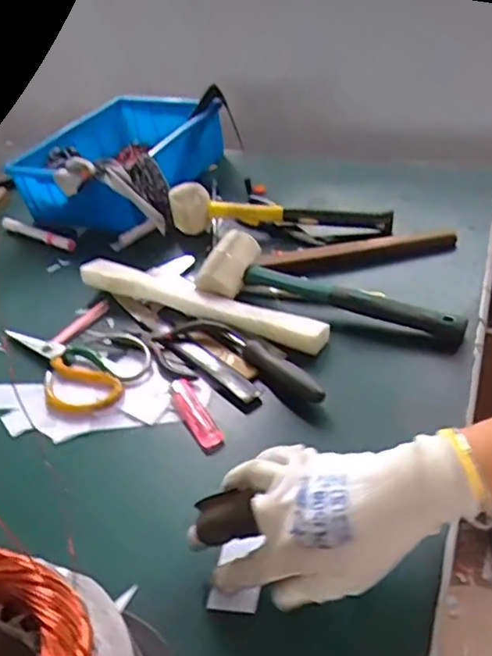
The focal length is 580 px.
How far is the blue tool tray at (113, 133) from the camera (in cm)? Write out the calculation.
Opposite edges: (34, 219), (222, 103)
Actual span ≈ 33.5 cm
Span in the image = √((222 - 34)² + (219 - 103)²) = 221 px
Distance = focal length · actual span / span in the image = 580 · 33.5 / 221 = 87.9 cm
